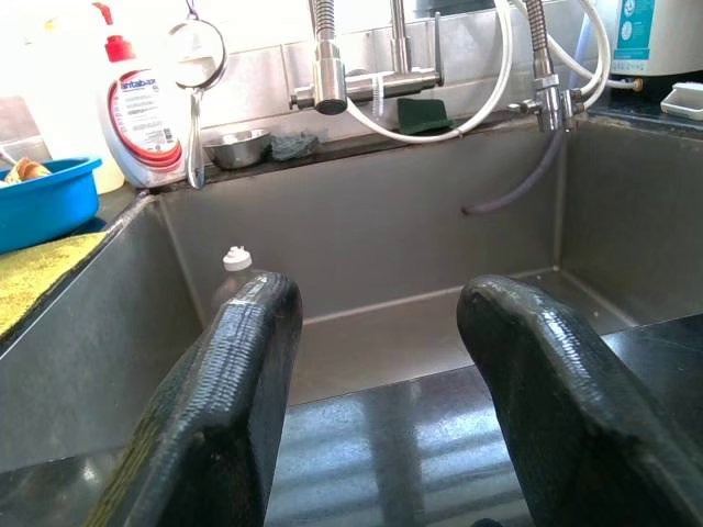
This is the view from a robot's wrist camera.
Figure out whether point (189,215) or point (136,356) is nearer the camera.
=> point (136,356)
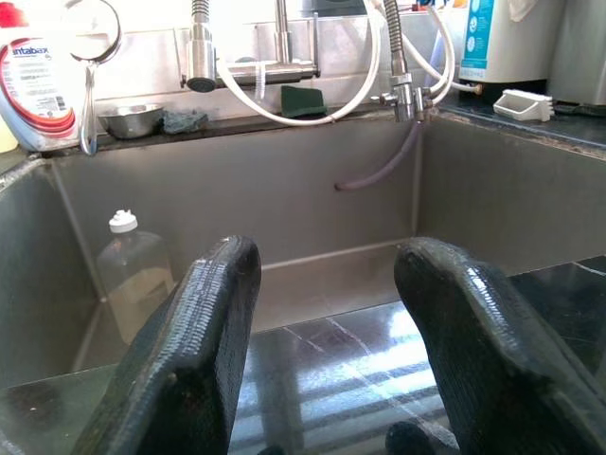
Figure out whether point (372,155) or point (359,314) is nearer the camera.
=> point (359,314)
